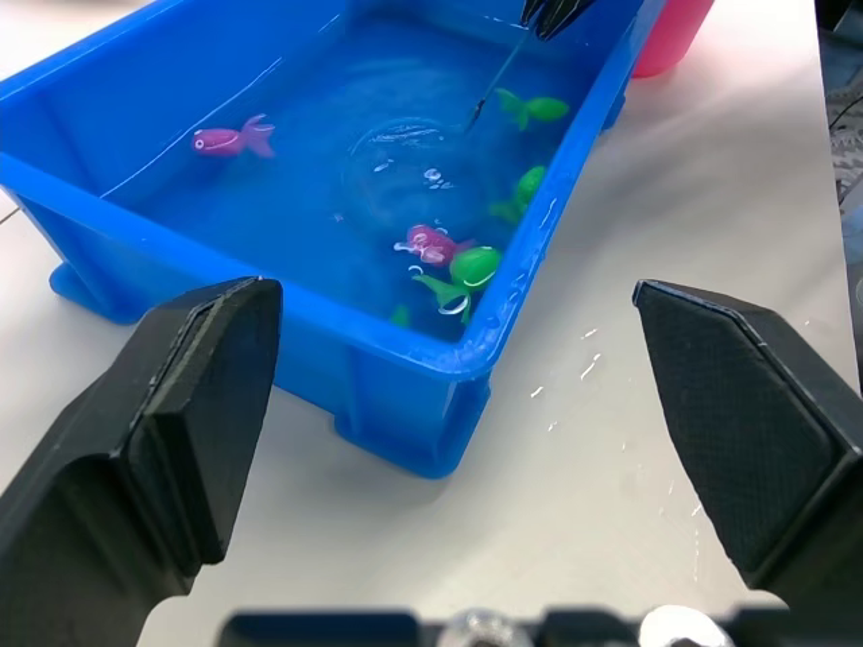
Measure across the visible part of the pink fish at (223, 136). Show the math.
True span ~ 3.6 cm
Opposite edges: (194, 136), (270, 136)
Span in pixels = 270 - 194 = 76 px
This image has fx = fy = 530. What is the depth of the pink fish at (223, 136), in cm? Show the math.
Depth = focal length * true span / span in pixels = 530 * 3.6 / 76 = 25.1 cm
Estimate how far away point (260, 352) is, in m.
0.085
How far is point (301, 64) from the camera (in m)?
0.298
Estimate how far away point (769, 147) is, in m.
0.336
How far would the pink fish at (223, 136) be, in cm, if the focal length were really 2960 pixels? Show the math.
Depth = focal length * true span / span in pixels = 2960 * 3.6 / 76 = 140.2 cm
